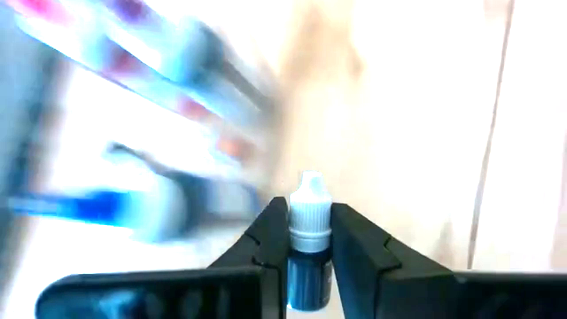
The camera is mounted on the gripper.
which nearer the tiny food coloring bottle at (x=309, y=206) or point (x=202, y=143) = The tiny food coloring bottle at (x=309, y=206).
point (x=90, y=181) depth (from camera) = 24.1 centimetres.
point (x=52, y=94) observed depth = 27.0 centimetres.
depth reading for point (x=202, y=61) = 15.1 centimetres.
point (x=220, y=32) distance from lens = 22.3 centimetres.
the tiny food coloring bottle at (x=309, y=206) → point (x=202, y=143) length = 14.3 centimetres.
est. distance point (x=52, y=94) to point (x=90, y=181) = 10.3 centimetres.
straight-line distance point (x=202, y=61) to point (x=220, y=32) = 8.7 centimetres.
